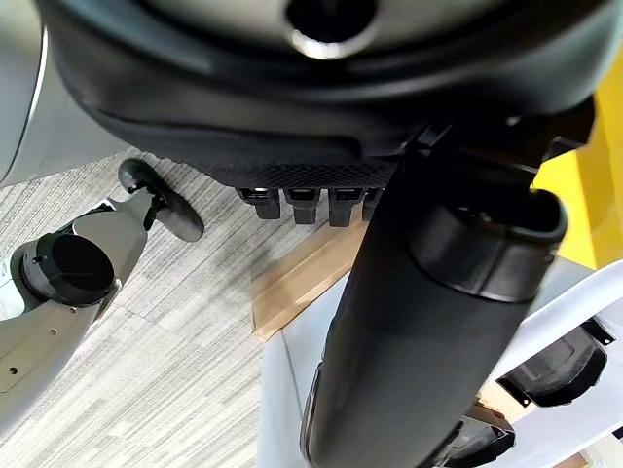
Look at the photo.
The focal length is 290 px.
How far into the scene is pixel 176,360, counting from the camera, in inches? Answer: The depth is 30.9 inches.
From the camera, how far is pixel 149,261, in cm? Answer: About 64.4 centimeters from the camera.
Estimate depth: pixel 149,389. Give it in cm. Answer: I'd estimate 81.1 centimeters.
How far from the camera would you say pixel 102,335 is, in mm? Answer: Roughly 708 millimeters.
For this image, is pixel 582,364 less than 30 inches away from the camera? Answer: yes
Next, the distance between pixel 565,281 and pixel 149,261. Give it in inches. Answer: approx 28.1 inches
